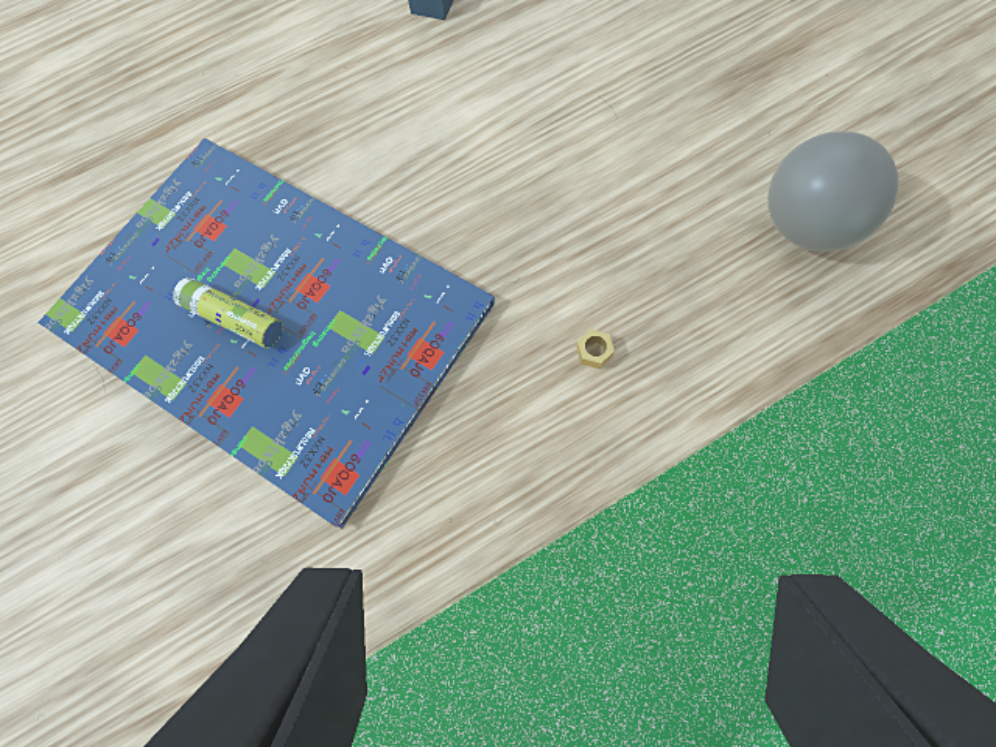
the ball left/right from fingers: 0.164 meters to the right
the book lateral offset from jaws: 0.117 meters to the left
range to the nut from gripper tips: 0.283 meters
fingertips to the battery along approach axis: 0.272 meters
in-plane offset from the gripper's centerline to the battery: 0.171 meters to the left; 0.018 meters up
